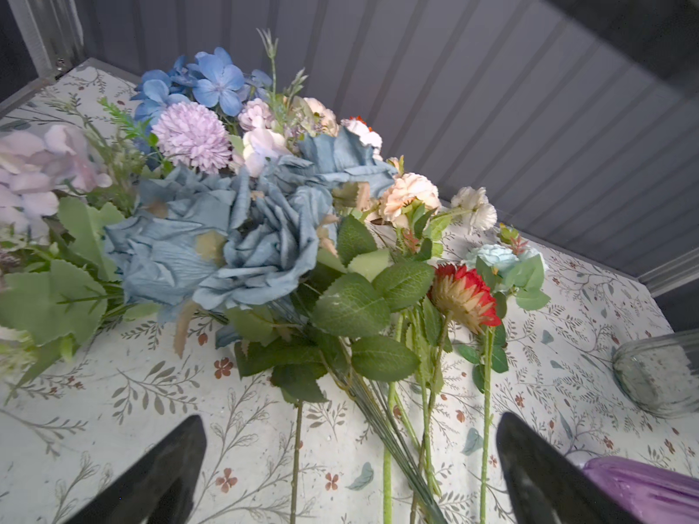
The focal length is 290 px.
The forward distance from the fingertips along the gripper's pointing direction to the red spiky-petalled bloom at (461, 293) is 23 cm.
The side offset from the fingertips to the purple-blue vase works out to 29 cm right.
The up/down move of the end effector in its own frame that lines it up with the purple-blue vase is 21 cm down.
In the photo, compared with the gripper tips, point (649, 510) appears lower.
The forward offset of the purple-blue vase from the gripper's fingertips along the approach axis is 8 cm.
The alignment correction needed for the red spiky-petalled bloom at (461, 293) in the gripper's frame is 13 cm right and 10 cm down.
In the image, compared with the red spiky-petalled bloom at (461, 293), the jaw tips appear lower.
